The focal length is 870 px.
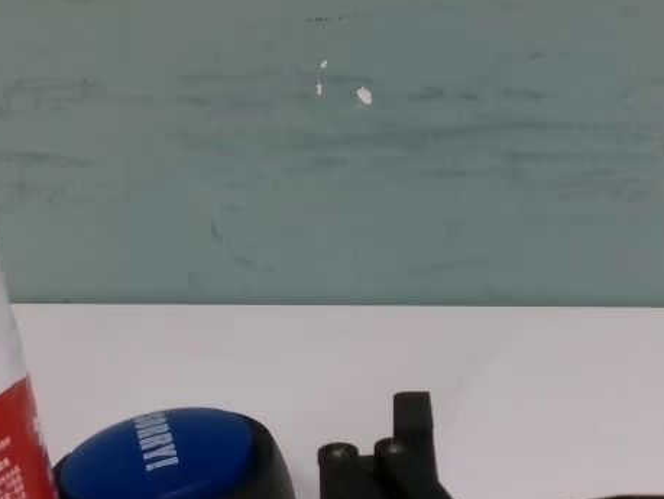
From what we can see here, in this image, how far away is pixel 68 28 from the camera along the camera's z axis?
532 millimetres

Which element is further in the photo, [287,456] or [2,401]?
[287,456]

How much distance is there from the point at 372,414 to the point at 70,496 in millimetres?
144

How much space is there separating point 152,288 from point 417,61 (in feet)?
0.747

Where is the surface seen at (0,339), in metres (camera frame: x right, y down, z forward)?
(-0.083, 0.023, 0.228)

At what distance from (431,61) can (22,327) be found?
30.0 centimetres

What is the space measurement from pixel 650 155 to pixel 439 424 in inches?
7.31

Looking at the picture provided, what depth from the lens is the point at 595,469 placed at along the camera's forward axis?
0.324m

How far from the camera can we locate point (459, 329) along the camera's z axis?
1.542 ft

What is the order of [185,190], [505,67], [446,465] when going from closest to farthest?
[446,465] < [505,67] < [185,190]

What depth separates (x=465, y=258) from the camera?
495mm

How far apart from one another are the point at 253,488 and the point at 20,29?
36.4 cm

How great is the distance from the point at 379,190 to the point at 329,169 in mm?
32

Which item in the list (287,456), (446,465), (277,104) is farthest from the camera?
(277,104)

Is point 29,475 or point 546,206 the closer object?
point 29,475

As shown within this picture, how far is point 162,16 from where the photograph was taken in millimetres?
510

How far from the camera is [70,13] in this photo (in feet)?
1.733

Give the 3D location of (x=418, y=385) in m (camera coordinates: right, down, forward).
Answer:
(0.041, 0.064, 0.410)

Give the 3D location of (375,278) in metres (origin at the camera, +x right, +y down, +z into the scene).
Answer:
(0.026, 0.017, 0.517)

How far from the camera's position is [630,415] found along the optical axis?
35.8 centimetres

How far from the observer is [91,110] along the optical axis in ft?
1.784

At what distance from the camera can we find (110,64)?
1.739 ft

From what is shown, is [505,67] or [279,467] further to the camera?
[505,67]
